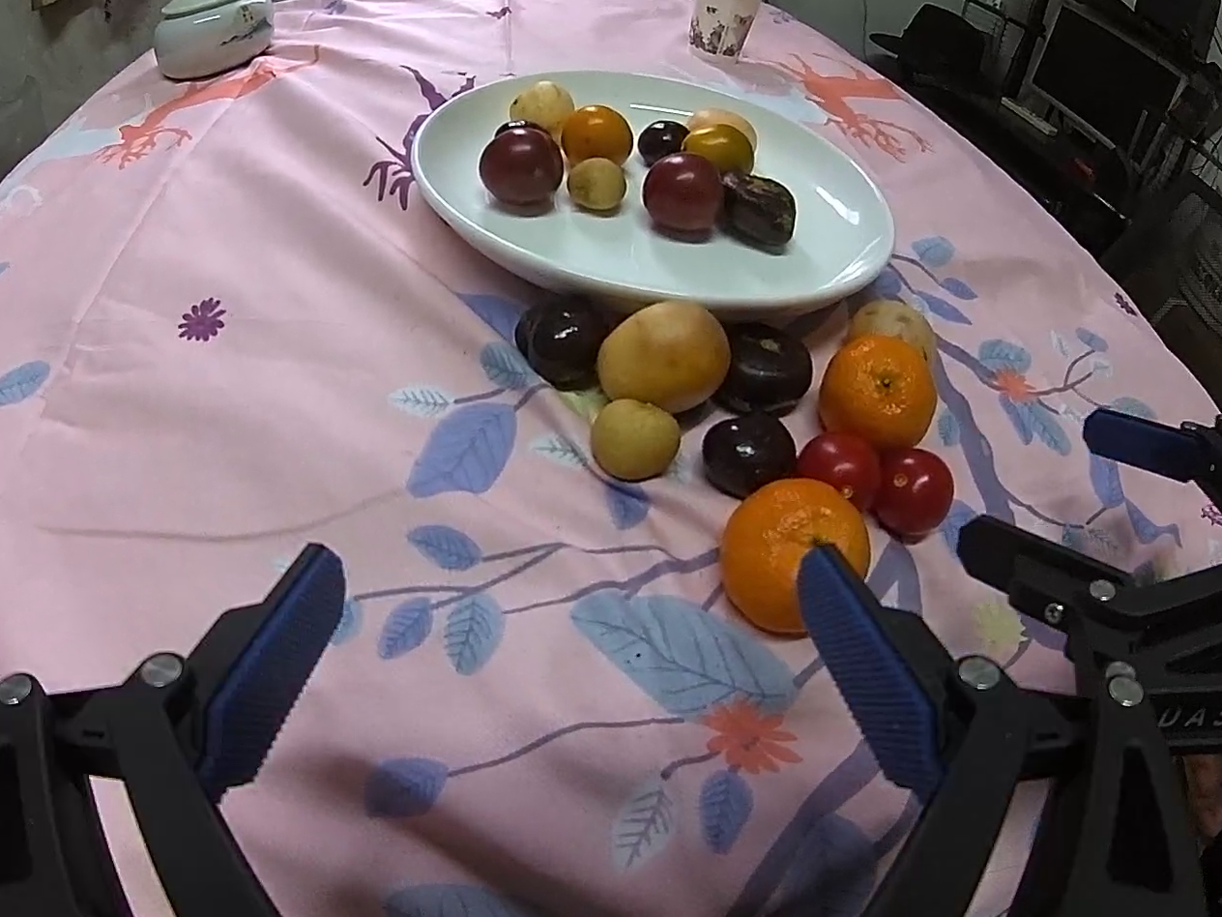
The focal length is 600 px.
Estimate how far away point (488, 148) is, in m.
0.270
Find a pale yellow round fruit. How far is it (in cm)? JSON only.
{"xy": [898, 320], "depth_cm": 22.1}
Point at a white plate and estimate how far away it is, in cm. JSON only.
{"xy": [603, 246], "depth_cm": 27.5}
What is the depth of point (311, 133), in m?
0.353
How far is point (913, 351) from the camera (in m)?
0.196
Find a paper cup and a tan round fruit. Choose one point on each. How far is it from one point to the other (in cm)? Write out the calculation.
Paper cup: at (726, 6), depth ≈ 47.1 cm
Tan round fruit: at (635, 437), depth ≈ 18.5 cm
Difference across the image ≈ 39.7 cm
Depth difference = 47.1 - 18.5 = 28.6 cm
Straight-line distance = sqrt(difference across the image^2 + depth difference^2) = sqrt(39.7^2 + 28.6^2) = 48.9 cm
